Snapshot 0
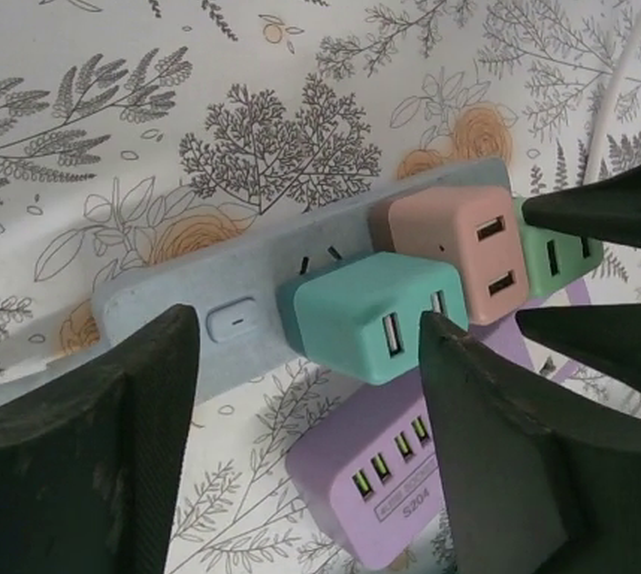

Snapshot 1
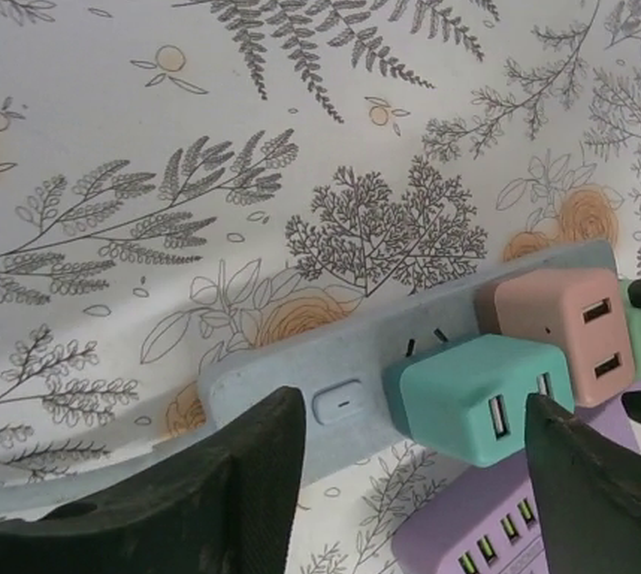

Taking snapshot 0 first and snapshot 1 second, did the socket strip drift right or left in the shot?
right

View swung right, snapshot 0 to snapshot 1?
no

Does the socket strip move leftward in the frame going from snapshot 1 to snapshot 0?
yes

